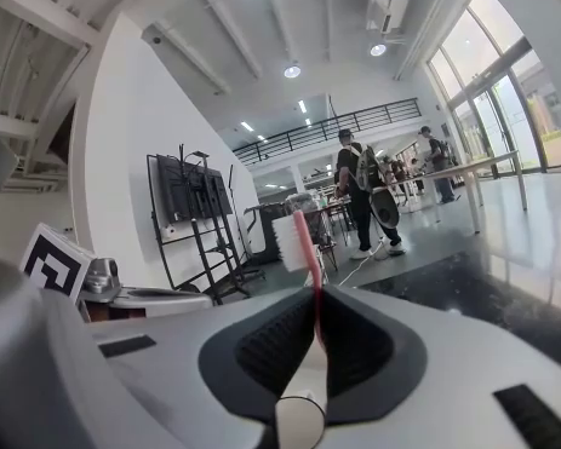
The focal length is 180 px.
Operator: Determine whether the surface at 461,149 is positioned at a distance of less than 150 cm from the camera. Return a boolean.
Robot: false
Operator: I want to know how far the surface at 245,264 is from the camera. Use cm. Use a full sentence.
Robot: The depth of the surface at 245,264 is 286.8 cm.
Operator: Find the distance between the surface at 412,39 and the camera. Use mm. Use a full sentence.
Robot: Seen from the camera, the surface at 412,39 lies at a depth of 2278 mm.
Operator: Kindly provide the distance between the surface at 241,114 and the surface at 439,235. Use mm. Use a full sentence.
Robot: The actual distance between the surface at 241,114 and the surface at 439,235 is close to 5867 mm.
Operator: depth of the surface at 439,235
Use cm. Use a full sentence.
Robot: The estimated depth of the surface at 439,235 from the camera is 164.7 cm.
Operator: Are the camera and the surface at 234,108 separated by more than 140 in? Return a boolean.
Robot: true
